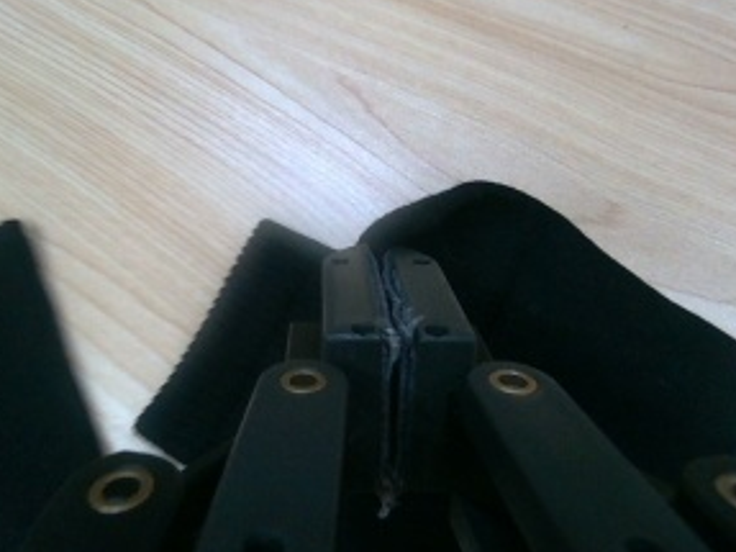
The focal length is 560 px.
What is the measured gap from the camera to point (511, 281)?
0.159 metres

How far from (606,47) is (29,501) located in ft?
0.730

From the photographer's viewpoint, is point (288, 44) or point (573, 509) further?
point (288, 44)

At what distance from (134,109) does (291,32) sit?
0.063m

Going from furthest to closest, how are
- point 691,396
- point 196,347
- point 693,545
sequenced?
1. point 196,347
2. point 691,396
3. point 693,545

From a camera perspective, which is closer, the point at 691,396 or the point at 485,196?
the point at 691,396

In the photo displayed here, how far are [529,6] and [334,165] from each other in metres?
0.090

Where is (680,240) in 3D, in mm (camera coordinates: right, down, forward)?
(88, -10, 165)

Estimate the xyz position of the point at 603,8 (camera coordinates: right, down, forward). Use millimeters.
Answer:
(79, -90, 194)

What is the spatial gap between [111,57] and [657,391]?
8.12 inches

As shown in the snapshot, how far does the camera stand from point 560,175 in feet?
0.569

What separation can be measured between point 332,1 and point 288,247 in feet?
0.325

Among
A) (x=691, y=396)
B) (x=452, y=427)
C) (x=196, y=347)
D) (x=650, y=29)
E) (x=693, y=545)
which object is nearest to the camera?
(x=693, y=545)

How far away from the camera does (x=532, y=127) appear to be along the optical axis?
0.180 m

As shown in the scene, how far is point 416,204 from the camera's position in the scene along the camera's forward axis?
6.73 inches

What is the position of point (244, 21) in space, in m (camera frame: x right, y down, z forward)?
(-0.046, -0.094, 0.201)

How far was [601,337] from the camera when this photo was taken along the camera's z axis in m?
0.147

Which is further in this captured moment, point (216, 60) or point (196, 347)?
point (216, 60)

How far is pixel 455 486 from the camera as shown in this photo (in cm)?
8.3

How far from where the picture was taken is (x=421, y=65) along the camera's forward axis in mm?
190

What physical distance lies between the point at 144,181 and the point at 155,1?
3.13 inches

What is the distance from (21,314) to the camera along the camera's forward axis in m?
0.161

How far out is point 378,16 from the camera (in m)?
0.198
